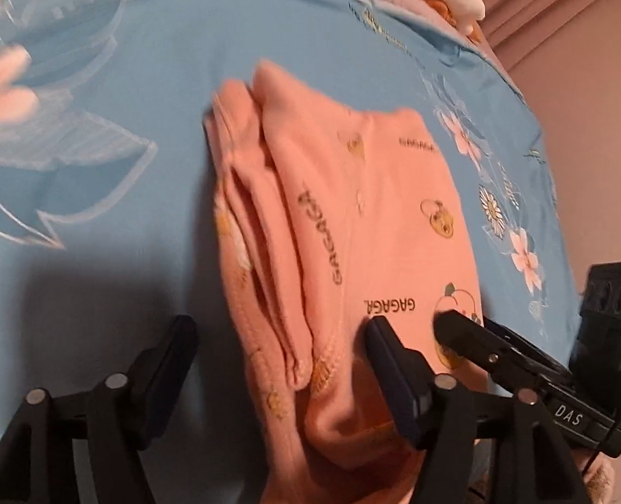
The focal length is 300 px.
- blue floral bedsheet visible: true
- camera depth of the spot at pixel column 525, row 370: 11.5 centimeters
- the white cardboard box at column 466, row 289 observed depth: no white cardboard box visible
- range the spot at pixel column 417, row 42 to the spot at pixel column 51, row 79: 57.4 centimeters
